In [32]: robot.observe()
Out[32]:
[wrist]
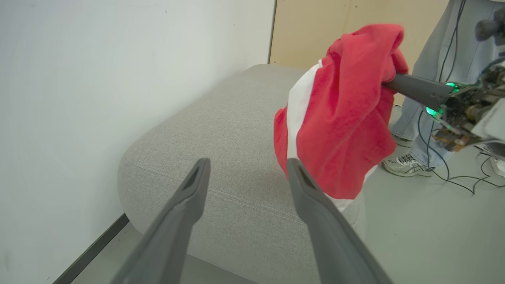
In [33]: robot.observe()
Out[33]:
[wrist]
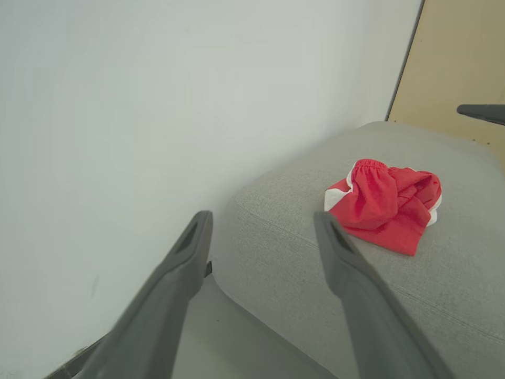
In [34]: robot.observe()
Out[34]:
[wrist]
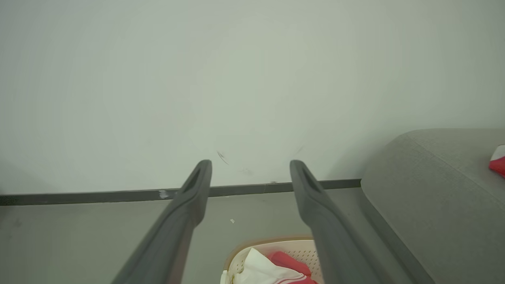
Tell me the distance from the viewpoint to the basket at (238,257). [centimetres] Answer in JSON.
{"answer_cm": 41.2}
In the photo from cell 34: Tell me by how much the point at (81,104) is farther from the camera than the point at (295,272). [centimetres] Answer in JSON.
{"answer_cm": 9.4}
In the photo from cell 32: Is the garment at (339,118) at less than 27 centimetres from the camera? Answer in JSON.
{"answer": true}
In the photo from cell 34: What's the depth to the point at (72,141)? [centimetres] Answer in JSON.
{"answer_cm": 54.1}
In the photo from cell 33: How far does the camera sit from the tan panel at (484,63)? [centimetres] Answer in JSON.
{"answer_cm": 129.5}
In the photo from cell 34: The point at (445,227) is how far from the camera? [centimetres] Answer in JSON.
{"answer_cm": 39.7}
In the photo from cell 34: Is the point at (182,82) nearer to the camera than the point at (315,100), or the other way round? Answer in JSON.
{"answer": "point at (182,82)"}
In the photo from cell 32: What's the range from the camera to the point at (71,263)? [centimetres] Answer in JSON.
{"answer_cm": 48.4}
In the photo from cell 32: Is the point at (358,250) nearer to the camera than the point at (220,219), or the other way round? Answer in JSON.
{"answer": "point at (358,250)"}
